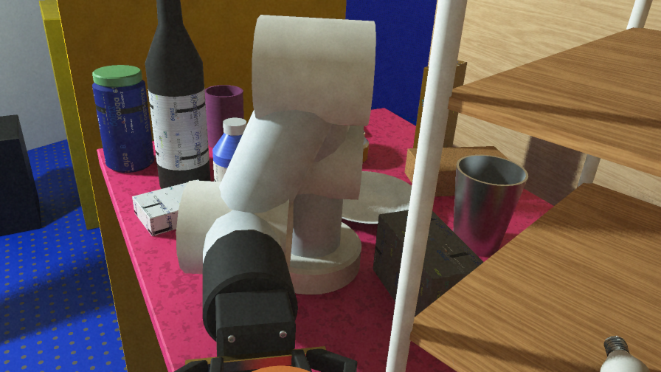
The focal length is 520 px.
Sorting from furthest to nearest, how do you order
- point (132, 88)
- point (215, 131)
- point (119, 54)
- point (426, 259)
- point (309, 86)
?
1. point (119, 54)
2. point (215, 131)
3. point (132, 88)
4. point (426, 259)
5. point (309, 86)

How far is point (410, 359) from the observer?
0.501 metres

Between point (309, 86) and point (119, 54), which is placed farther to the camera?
point (119, 54)

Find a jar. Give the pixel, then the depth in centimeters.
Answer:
(123, 117), 76.5 centimeters

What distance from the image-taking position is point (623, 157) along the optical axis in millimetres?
199

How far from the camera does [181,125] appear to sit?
711mm

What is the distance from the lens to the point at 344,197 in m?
0.546

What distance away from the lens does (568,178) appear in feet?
2.928

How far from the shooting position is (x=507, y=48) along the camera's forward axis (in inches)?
37.67

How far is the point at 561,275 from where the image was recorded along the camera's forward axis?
1.227ft

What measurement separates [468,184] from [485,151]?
9.89 inches

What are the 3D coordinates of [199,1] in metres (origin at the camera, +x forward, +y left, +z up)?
(1.062, 0.270, 0.380)

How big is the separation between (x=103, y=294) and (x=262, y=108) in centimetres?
170.5

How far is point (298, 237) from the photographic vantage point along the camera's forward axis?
57.0 cm

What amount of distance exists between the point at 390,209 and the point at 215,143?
34.8 cm

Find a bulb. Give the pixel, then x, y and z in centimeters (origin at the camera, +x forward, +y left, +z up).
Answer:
[620, 357], at (27.4, -15.4, -9.1)

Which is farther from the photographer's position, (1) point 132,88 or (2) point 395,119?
(2) point 395,119

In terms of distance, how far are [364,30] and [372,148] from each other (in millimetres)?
513

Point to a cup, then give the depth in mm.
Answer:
(485, 201), 612 mm

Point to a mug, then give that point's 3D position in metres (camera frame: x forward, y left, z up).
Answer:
(222,109), at (0.871, 0.182, 0.129)

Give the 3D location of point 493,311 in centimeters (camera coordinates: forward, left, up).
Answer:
(33.6, -10.6, -8.2)
